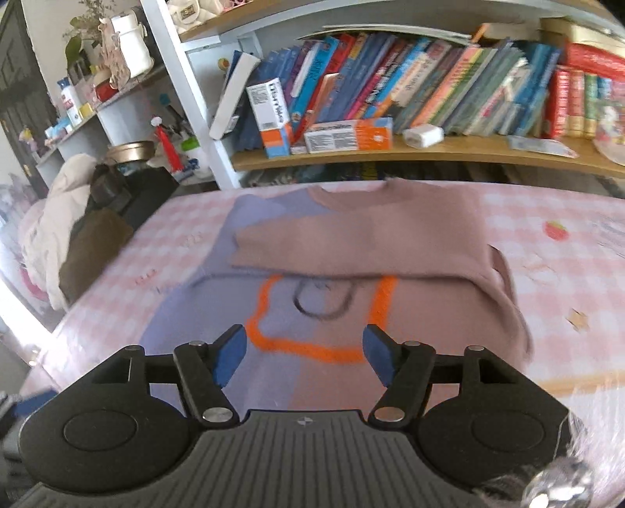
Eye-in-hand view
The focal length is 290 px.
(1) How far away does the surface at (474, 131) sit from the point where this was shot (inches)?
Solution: 15.7 inches.
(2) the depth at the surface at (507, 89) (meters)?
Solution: 0.322 meters.
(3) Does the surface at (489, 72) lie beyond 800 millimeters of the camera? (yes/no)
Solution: No.
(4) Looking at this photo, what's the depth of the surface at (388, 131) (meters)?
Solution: 0.415 meters.
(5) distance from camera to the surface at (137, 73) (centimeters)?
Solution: 41.1 centimeters.
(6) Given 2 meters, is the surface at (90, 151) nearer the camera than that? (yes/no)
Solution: Yes.
